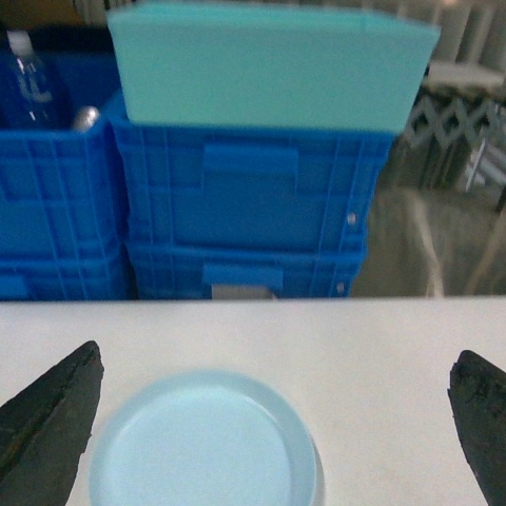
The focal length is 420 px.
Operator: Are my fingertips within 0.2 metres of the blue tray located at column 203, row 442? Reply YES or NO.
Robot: NO.
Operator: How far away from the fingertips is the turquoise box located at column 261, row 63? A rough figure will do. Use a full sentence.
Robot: The Euclidean distance from the gripper fingertips to the turquoise box located at column 261, row 63 is 37 centimetres.
